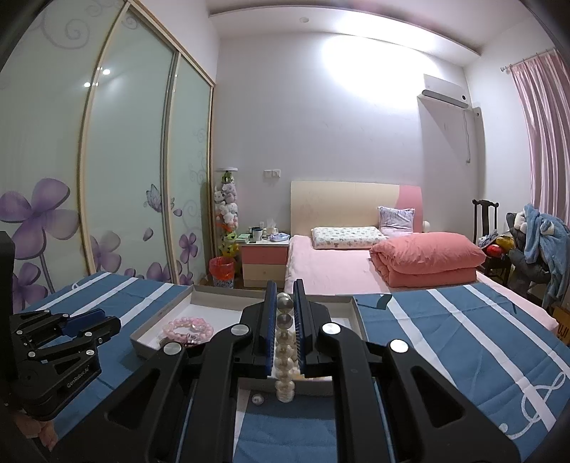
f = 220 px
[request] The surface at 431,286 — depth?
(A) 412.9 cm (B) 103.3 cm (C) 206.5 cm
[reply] B
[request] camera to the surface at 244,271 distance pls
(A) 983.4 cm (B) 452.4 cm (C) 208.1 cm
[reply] C
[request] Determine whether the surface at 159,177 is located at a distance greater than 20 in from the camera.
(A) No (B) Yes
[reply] B
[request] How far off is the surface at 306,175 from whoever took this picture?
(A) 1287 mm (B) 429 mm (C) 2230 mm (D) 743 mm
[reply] C
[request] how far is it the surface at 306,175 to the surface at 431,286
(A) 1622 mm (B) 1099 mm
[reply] A
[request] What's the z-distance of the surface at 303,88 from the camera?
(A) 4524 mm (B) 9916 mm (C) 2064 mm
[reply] C
